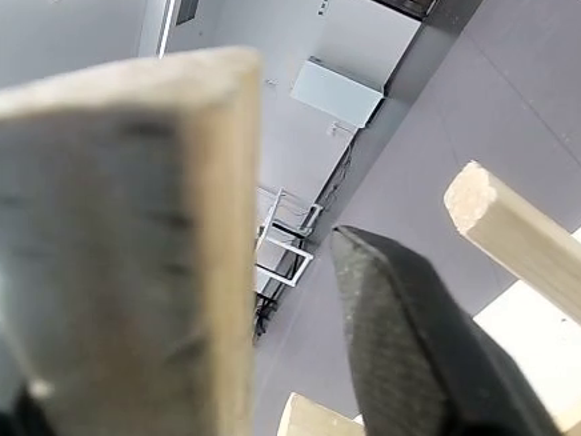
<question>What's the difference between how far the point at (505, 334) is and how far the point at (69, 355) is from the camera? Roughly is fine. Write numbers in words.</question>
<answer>Forty centimetres</answer>
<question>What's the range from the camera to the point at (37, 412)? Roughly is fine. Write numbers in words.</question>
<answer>Five centimetres</answer>
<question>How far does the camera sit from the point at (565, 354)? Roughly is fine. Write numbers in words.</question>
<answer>Thirty-eight centimetres</answer>
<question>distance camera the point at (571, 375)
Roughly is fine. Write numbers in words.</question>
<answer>Thirty-six centimetres</answer>
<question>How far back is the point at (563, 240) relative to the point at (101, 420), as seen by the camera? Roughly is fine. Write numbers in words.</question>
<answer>Nine centimetres</answer>
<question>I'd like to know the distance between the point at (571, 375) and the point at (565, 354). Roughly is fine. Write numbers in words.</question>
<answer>Two centimetres</answer>
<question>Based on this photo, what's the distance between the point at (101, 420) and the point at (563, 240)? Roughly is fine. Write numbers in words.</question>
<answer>Fifteen centimetres</answer>
